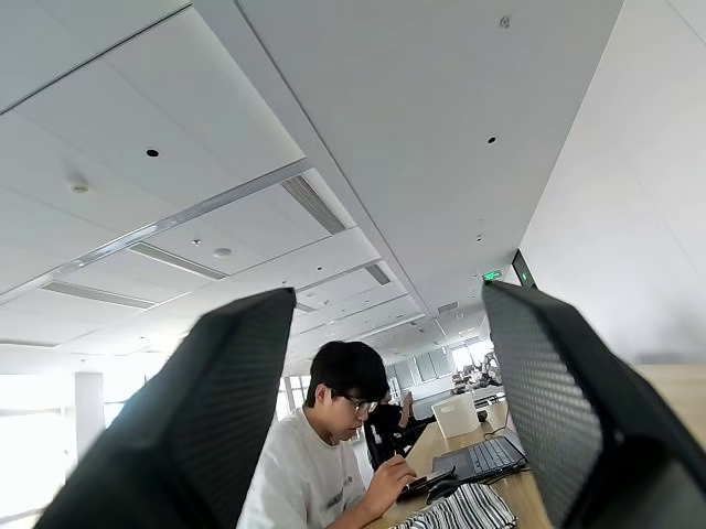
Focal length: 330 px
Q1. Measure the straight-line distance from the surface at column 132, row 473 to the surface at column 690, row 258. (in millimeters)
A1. About 1720 mm apart.

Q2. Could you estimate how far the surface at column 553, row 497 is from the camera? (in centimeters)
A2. 6.6 cm, roughly.

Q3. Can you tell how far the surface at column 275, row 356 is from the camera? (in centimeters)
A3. About 8.9 cm.

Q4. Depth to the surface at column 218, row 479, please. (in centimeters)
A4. Roughly 6.3 cm from the viewpoint.

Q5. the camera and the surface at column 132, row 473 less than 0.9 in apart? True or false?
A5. False.

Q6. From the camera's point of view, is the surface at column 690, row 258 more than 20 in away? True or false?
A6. True.

